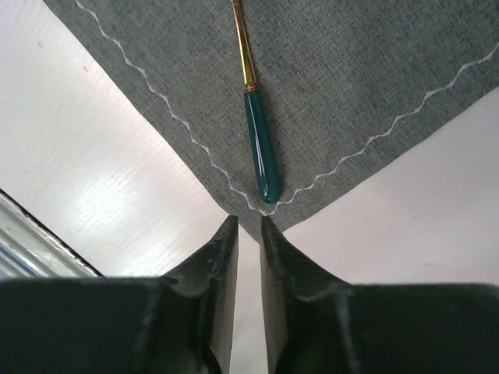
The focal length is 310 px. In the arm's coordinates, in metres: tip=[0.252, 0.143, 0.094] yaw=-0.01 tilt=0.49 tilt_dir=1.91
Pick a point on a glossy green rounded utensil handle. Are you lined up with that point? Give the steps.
Glossy green rounded utensil handle: pixel (263, 157)
Spot straight below the gripper: (267, 166)
Offset right in the image: about -0.003 m
Offset up in the image: about 0.007 m
Image right, in the arm's axes = (cos(yaw), sin(yaw)) = (cos(-0.01), sin(-0.01)) = (1.000, -0.010)
Image up, in the arm's axes = (-sin(yaw), cos(yaw)) = (0.010, 1.000)
Move = offset right * image right + offset up * image up = -0.003 * (1.000, -0.010) + 0.007 * (0.010, 1.000) = (-0.003, 0.007) m
Goal = tip + move = (0.252, 0.143) + (-0.003, 0.007) = (0.249, 0.150) m
Distance to move = sqrt((-0.003)^2 + 0.007^2) = 0.008 m
Lined up (within 0.02 m)? 0.008 < 0.02, so yes
